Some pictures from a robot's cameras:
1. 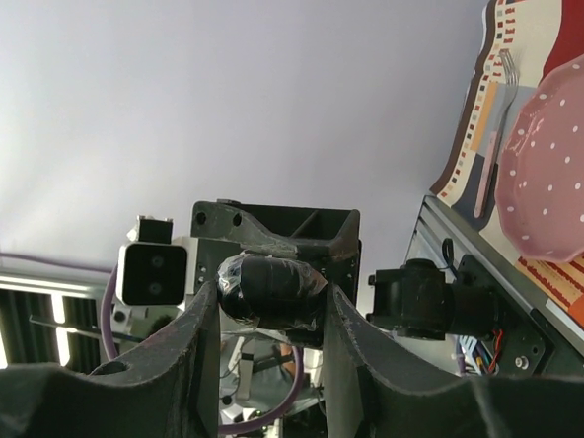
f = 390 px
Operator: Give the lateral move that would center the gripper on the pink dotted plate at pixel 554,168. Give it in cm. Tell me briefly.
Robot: Around 27.6 cm right.
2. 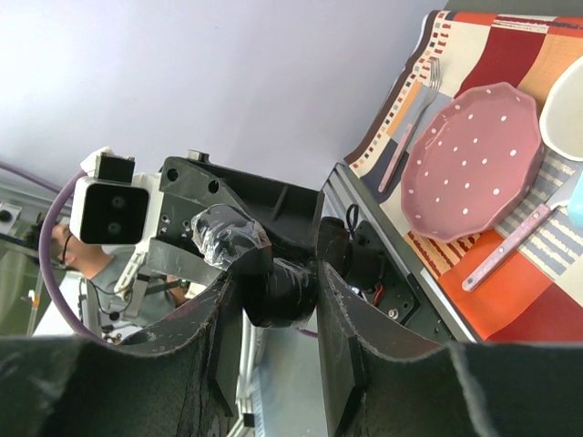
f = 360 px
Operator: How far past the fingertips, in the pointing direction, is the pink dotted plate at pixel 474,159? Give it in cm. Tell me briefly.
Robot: Approximately 24.6 cm.
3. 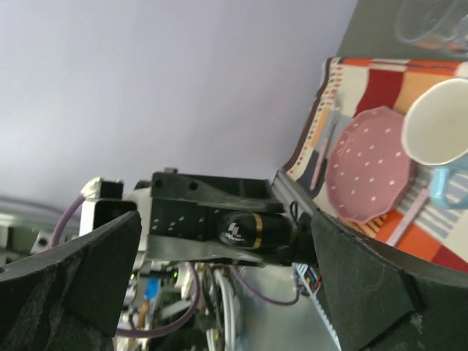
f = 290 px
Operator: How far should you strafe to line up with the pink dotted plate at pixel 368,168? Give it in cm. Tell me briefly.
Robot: Something like 23.2 cm right.
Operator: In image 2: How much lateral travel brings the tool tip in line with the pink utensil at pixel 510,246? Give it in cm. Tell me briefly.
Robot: About 22.0 cm right.
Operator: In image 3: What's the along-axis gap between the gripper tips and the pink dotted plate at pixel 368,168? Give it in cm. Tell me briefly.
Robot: Close to 23.9 cm.
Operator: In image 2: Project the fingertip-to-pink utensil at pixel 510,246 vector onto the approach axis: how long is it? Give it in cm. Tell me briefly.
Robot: Looks like 12.5 cm.
